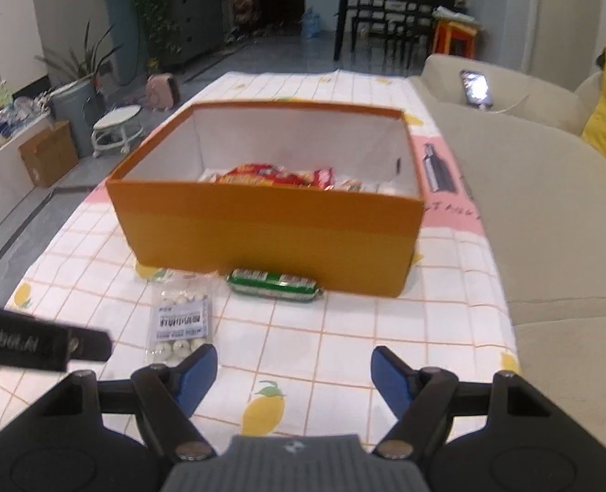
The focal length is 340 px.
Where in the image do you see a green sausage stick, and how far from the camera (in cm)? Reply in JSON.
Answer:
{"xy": [275, 284], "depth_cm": 31.5}

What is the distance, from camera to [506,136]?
65.0 centimetres

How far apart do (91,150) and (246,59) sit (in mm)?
2126

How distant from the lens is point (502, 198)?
0.469 meters

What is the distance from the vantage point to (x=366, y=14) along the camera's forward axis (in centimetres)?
321.8

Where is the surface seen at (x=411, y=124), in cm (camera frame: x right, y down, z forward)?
(22.4, -25.2, 65.6)

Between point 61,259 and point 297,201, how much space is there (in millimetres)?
332

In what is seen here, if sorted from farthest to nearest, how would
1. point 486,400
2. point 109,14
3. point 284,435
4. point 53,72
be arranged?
point 109,14 → point 53,72 → point 284,435 → point 486,400

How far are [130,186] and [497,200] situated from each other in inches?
19.39

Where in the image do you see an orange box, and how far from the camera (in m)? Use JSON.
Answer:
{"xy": [268, 237], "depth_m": 0.299}

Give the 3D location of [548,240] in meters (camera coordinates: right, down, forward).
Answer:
(0.351, -0.015, 0.400)

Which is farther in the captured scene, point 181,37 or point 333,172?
point 181,37

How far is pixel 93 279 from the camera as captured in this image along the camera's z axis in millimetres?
345

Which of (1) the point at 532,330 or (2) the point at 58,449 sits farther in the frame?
(1) the point at 532,330

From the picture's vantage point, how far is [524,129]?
0.697 m

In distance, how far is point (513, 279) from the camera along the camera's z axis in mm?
356

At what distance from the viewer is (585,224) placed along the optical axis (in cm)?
42.2

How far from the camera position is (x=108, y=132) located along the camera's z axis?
1446 mm

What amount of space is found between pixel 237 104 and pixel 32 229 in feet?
4.019
